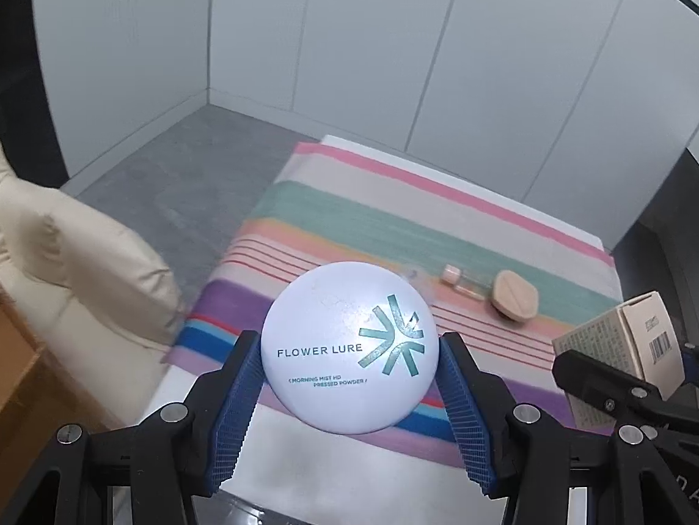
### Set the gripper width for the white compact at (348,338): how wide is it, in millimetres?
55mm

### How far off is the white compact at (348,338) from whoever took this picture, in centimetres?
11.2cm

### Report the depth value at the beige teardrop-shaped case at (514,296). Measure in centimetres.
41.9cm

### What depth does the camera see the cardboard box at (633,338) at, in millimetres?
120mm

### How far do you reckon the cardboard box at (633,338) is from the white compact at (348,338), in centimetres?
12.0cm

